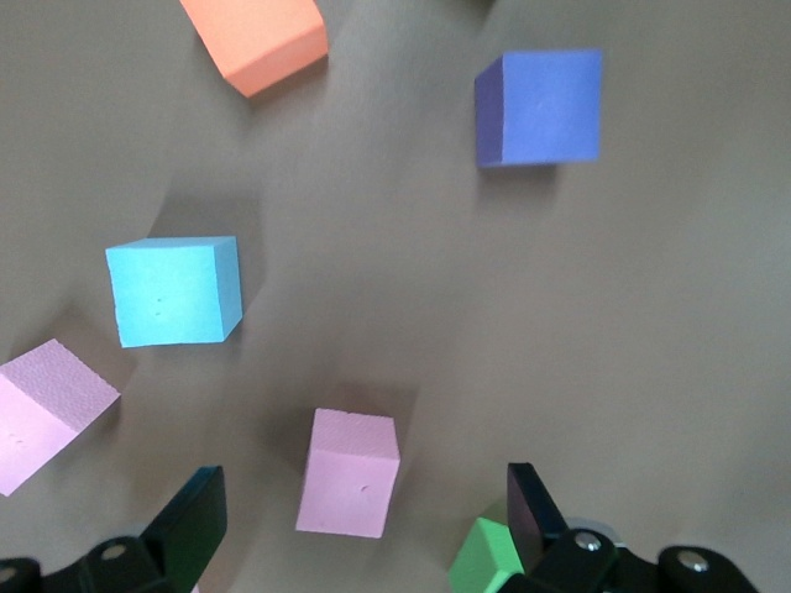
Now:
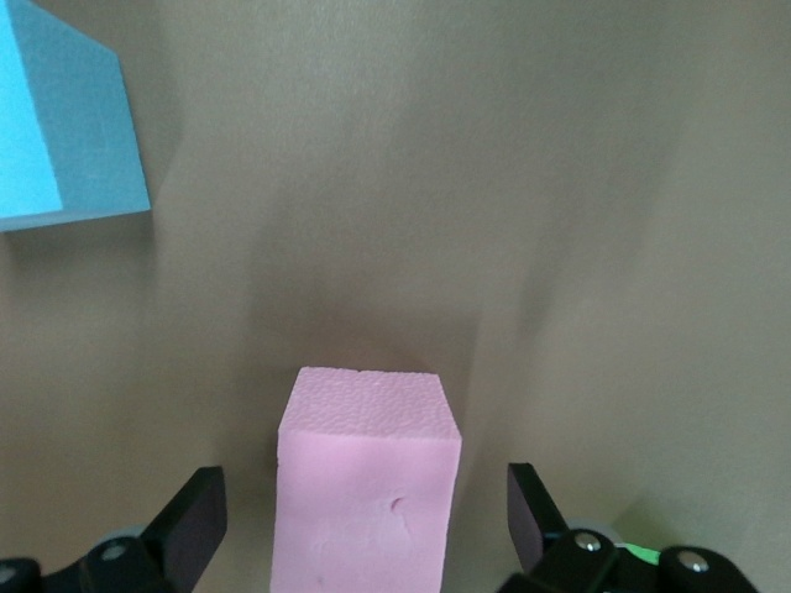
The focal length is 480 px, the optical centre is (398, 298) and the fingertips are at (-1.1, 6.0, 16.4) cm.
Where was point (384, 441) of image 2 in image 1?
[361, 458]
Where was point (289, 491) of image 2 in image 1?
[311, 478]
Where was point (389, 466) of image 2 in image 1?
[362, 470]
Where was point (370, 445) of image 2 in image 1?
[354, 459]
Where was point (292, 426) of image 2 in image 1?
[315, 448]
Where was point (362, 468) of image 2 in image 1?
[349, 470]
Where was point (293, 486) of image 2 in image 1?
[313, 476]
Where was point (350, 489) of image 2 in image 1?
[341, 480]
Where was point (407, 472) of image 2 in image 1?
[371, 474]
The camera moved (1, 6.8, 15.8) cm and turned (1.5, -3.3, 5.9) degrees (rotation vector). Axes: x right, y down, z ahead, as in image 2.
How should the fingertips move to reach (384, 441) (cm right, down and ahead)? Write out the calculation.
In image 1: (361, 458)
Lens distortion: small
Corrected for the turn = (361, 458) rotated by (-1.5, 3.3, -5.9) degrees = (406, 473)
Parallax in y = 473 - 441 = 32 px
Pixels from centre = 473 - 298 = 175 px
Depth = (focal length * move down - pixels from centre * move ahead) / parallax = (480 * 6.8 - 175 * 15.8) / 32 = (3264 - 2765) / 32 = 499 / 32 = 15.6 cm
Right of the camera = (x - centre x) * depth / focal length = (384 - 398) * 15.6 / 480 = -0.5 cm
Down from the camera = (y - centre y) * depth / focal length = (441 - 298) * 15.6 / 480 = 4.6 cm
From the fingertips = (right, down, depth) - fingertips = (-0.5, 4.6, 15.6) - (-1.1, 6.0, 16.4) = (0.6, -1.4, -0.8) cm
Would closing now pinch that exact spot? maybe
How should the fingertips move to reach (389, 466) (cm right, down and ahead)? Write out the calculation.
In image 1: (362, 470)
Lens distortion: small, but the point shifts too little to triangulate reliably
Depth: about 15.1 cm
Right of the camera = (x - centre x) * depth / focal length = (389 - 398) * 15.1 / 480 = -0.3 cm
Down from the camera = (y - centre y) * depth / focal length = (466 - 298) * 15.1 / 480 = 5.3 cm
From the fingertips = (right, down, depth) - fingertips = (-0.3, 5.3, 15.1) - (-1.1, 6.0, 16.4) = (0.8, -0.7, -1.3) cm
Would closing now pinch that exact spot? yes
